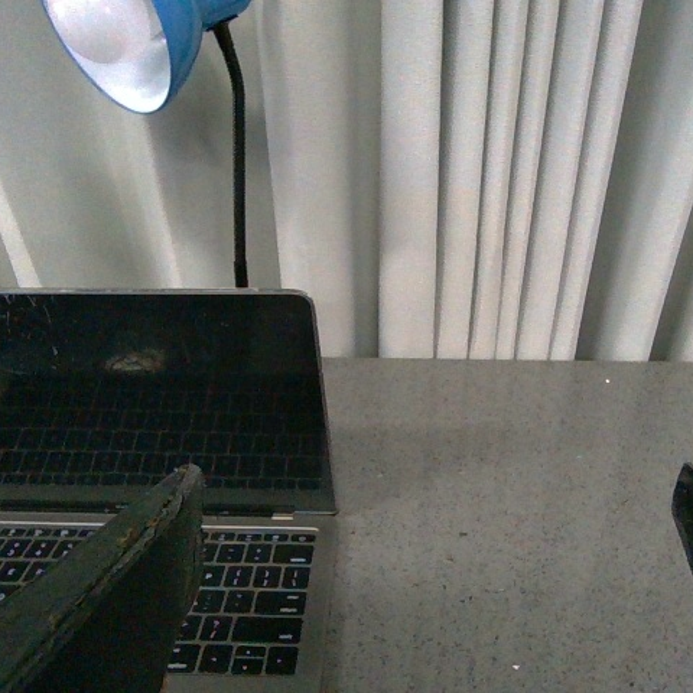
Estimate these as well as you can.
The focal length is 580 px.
Q: Please state the horizontal and vertical adjustment that aligns the gripper's axis with the blue desk lamp.
1) 6 inches to the right; 2 inches up 2) 6 inches to the right; 2 inches down 3) 6 inches to the left; 2 inches down 4) 6 inches to the left; 2 inches up
A: 4
Q: How far does the TCP still need to travel forward to reach the level of the blue desk lamp?
1) 83 inches 2) 45 inches 3) 13 inches 4) 24 inches
A: 3
